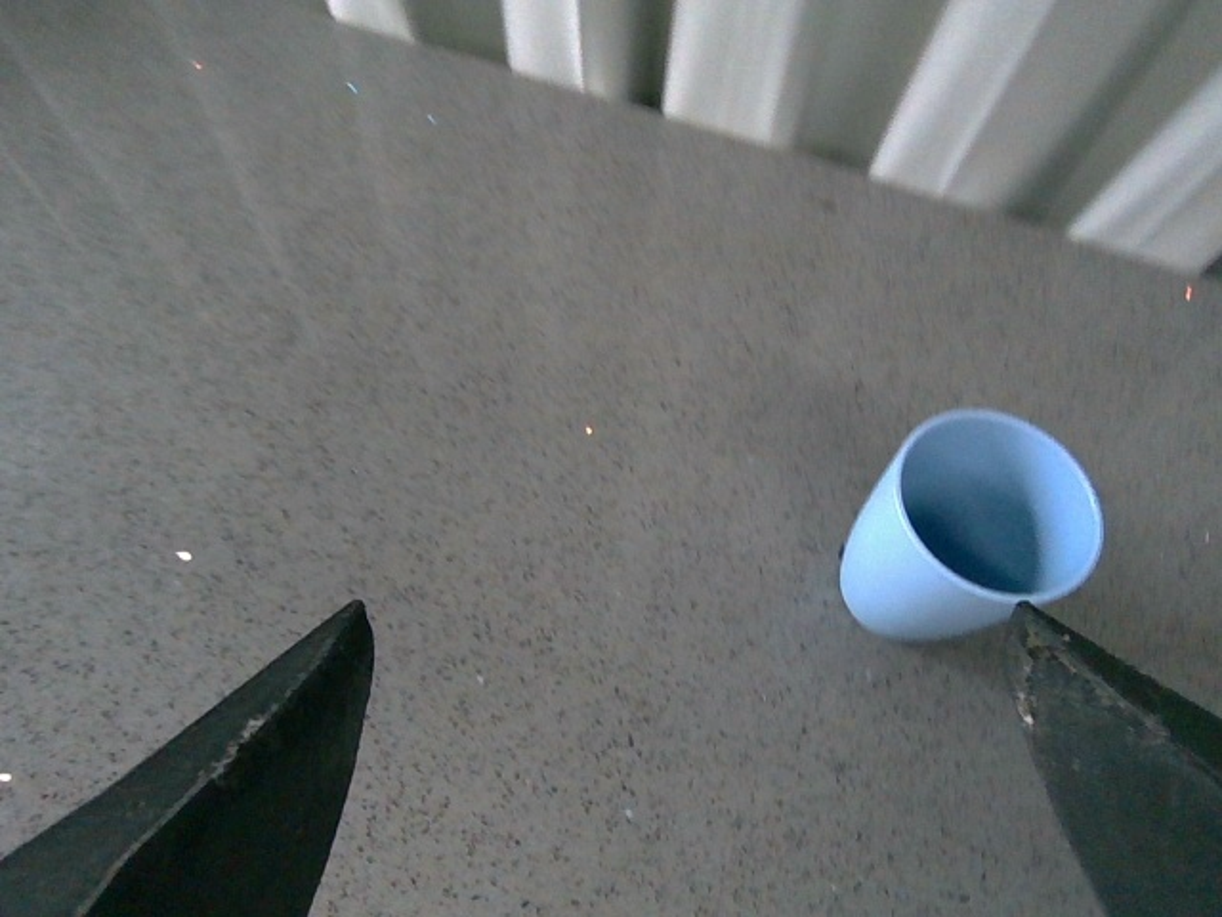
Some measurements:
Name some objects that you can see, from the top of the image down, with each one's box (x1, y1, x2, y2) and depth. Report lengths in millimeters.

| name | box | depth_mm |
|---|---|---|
| white curtain | [328, 0, 1222, 273] | 453 |
| light blue cup | [840, 409, 1104, 640] | 340 |

